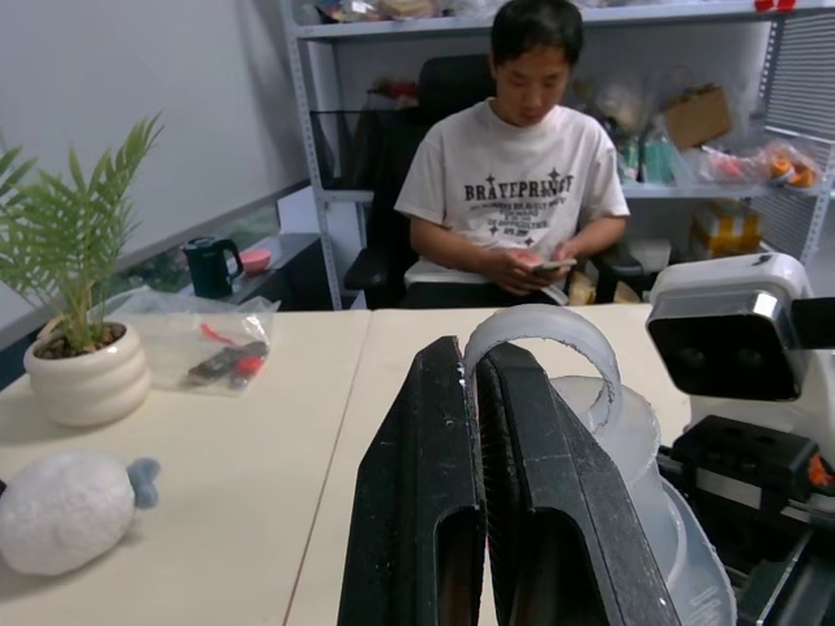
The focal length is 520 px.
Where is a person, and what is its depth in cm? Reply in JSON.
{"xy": [522, 171], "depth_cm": 116.5}
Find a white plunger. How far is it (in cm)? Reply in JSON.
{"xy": [549, 331], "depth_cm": 9.0}
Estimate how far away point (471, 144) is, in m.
1.159
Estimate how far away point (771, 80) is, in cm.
151.5
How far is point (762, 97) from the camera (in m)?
1.535
